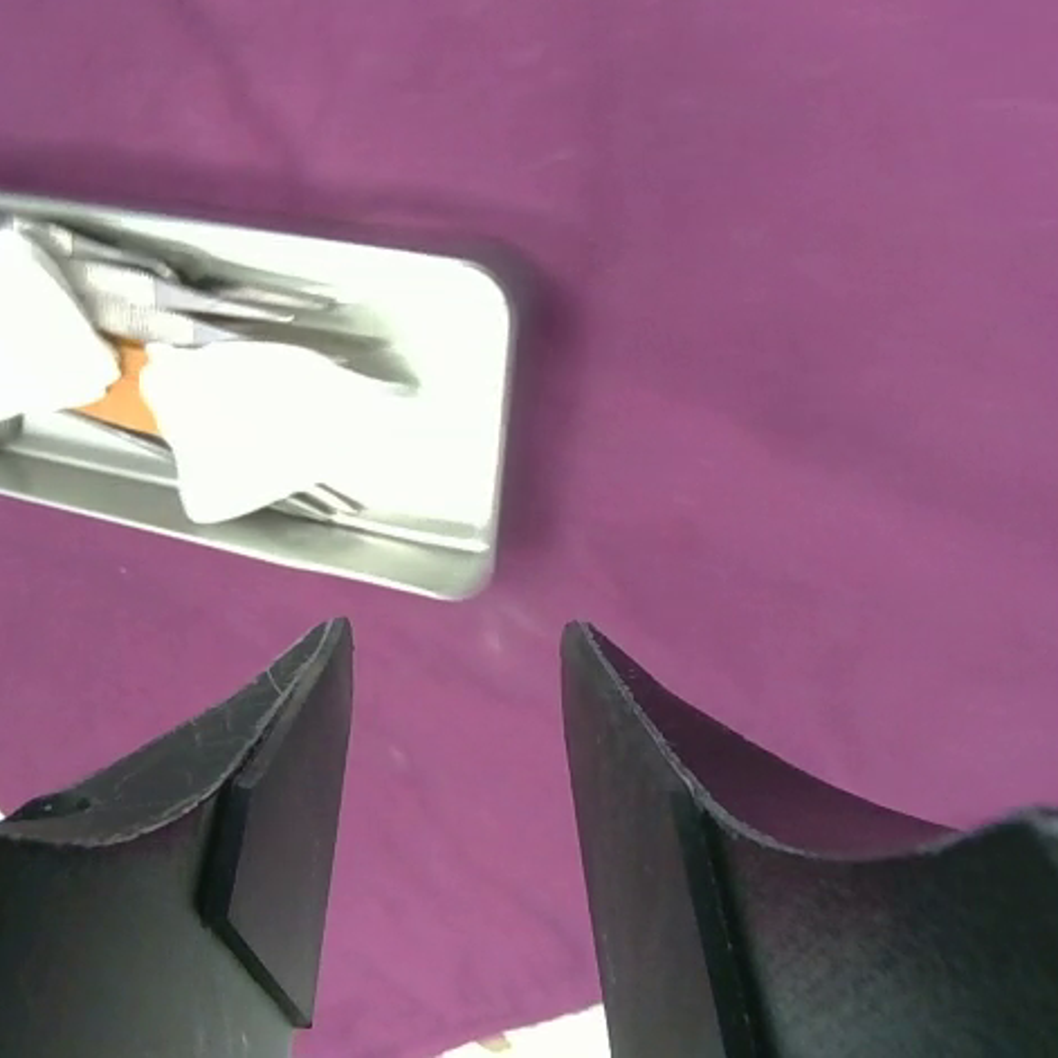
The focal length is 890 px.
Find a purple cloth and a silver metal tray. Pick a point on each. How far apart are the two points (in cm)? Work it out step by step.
Purple cloth: pixel (836, 463), depth ~ 21.2 cm
Silver metal tray: pixel (436, 315), depth ~ 22.4 cm
Offset across the image ~ 10.4 cm
Depth offset = 22.4 - 21.2 = 1.2 cm
Distance = sqrt(offset across the image**2 + depth offset**2) = sqrt(10.4**2 + 1.2**2) = 10.5 cm
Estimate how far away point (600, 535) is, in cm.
23.9
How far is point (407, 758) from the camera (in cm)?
29.5
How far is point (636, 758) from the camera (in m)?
0.09
